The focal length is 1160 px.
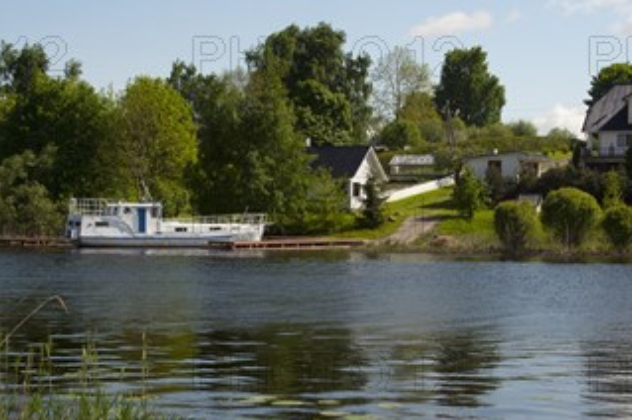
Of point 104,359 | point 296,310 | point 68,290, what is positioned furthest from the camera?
point 68,290

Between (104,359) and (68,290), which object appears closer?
(104,359)

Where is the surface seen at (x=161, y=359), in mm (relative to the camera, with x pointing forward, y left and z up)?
(27535, 3658, -3553)

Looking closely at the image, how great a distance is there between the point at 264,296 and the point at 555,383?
80.9ft

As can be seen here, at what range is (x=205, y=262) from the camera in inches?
2977

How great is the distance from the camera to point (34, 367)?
25.0 m

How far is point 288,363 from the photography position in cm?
2721

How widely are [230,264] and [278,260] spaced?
5.08 metres

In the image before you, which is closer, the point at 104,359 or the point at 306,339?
the point at 104,359

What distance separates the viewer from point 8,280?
54462 mm

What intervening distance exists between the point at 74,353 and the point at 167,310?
1400 centimetres

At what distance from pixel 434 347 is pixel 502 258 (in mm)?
47385

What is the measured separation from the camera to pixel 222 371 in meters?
25.6

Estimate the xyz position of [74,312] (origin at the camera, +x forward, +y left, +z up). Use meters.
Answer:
(39.73, 8.20, -3.48)

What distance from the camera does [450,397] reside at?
73.6ft

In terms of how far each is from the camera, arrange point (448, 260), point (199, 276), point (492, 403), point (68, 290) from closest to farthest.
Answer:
point (492, 403) < point (68, 290) < point (199, 276) < point (448, 260)

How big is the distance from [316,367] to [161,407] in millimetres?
7046

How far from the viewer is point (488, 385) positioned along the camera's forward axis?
24320 mm

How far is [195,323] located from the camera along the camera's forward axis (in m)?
36.9

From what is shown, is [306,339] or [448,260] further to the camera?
[448,260]

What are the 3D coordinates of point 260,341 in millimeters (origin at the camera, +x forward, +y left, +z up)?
(31915, 1529, -3641)

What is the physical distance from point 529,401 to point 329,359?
711 centimetres

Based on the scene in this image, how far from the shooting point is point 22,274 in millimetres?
59230
